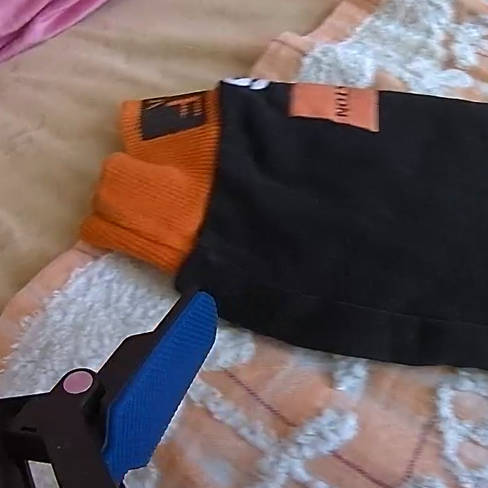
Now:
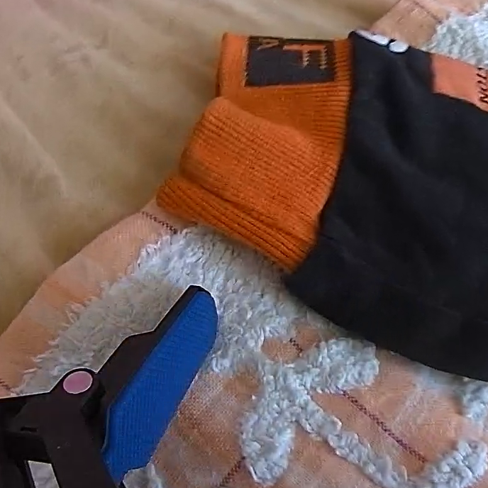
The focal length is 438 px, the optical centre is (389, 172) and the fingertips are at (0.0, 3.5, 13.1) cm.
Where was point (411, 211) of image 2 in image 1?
[270, 217]
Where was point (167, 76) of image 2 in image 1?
[90, 142]
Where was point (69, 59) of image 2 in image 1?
[18, 141]
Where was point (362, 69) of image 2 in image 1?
[227, 110]
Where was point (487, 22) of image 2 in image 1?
[359, 44]
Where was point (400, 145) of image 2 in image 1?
[261, 166]
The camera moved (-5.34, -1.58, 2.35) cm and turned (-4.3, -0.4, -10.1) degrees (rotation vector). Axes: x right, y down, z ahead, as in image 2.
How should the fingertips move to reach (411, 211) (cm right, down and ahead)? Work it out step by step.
Same point in image 1: (270, 217)
Lens distortion: small
Without the rotation = (270, 217) rotated by (4.3, 0.4, 10.1) degrees = (270, 163)
Disparity in x = 270 − 411 = -141 px
Pixels from centre = 270 − 389 = -119 px
Depth = (focal length × move right − pixels from centre × move ahead) ÷ disparity = (438 × (-5.34) − (-119) × 2.35) ÷ (-141) = (-2338.92 − (-279.65)) ÷ (-141) = -2059.27 ÷ (-141) = 14.6 cm
Right of the camera = (x − centre x) × depth ÷ focal length = (411 − 389) × 14.6 ÷ 438 = 0.7 cm
Down from the camera = (y − centre y) × depth ÷ focal length = (211 − 172) × 14.6 ÷ 438 = 1.3 cm
From the fingertips = (right, down, depth) − fingertips = (0.7, 1.3, 14.6) − (0.0, 3.5, 13.1) = (0.7, -2.2, 1.5) cm
Between the fingers? no
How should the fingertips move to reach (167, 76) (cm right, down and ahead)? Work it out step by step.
Same point in image 1: (90, 142)
Lens distortion: too large to triangulate
Depth by eye ≈ 15.8 cm
Right of the camera ≈ -9.0 cm
Down from the camera ≈ -3.9 cm
From the fingertips = (right, down, depth) − fingertips = (-9.0, -3.9, 15.8) − (0.0, 3.5, 13.1) = (-9.0, -7.4, 2.7) cm
Between the fingers? no
